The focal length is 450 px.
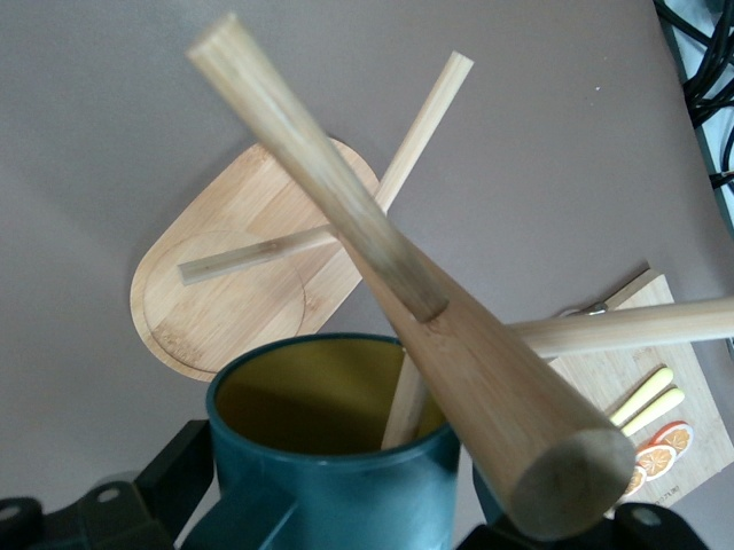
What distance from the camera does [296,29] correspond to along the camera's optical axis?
0.29 metres

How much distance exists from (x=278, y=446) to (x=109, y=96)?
0.816 feet

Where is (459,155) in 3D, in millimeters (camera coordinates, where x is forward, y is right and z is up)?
(350, 70, 98)

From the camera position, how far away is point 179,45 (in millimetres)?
281

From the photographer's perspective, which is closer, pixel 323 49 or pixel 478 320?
pixel 478 320

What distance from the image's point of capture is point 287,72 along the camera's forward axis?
0.30 m

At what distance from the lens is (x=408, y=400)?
4.97 inches

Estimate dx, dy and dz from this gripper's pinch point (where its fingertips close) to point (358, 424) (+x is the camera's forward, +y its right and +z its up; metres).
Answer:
(0.019, 0.005, 0.003)

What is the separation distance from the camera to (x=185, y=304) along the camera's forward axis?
332 mm

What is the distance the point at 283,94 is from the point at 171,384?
1.138ft

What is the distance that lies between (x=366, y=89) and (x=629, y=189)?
25.5cm

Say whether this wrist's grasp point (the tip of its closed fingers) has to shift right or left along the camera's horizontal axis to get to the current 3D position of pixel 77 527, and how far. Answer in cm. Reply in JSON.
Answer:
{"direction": "left", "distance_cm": 5.5}

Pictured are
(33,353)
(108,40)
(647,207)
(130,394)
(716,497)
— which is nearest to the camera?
(108,40)

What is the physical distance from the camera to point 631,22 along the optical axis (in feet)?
1.13

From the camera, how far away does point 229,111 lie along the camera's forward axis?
0.988 ft

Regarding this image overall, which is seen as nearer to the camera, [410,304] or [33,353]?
[410,304]

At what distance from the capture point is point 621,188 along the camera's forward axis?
396 millimetres

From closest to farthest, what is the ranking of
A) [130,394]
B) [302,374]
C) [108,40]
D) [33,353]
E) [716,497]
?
[302,374] < [108,40] < [33,353] < [130,394] < [716,497]

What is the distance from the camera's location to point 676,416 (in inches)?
19.68

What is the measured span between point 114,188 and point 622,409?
20.11 inches

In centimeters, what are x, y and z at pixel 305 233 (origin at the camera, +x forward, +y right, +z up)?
(21.6, -3.2, 2.3)

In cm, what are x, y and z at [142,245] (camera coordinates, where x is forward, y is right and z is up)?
(31.8, -16.4, 2.5)

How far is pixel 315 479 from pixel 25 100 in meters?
0.30

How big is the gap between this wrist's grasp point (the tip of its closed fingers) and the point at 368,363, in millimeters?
34

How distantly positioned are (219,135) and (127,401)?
0.23 meters

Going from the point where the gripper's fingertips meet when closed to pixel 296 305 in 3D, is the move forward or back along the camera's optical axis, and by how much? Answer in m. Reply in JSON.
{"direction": "forward", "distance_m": 0.189}
